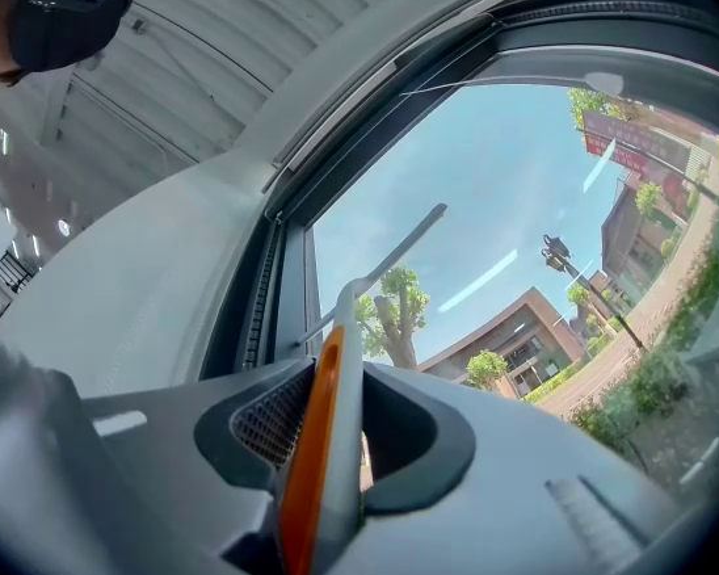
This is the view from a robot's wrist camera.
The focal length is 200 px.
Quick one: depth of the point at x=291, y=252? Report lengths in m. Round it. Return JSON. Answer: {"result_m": 0.39}
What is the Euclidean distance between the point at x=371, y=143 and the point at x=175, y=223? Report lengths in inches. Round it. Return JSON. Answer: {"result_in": 17}
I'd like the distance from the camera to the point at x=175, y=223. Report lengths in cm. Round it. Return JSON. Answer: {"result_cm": 26}
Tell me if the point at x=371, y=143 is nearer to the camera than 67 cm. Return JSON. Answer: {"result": true}
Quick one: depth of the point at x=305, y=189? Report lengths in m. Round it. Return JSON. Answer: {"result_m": 0.42}
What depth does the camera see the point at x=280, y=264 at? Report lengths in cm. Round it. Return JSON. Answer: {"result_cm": 35}
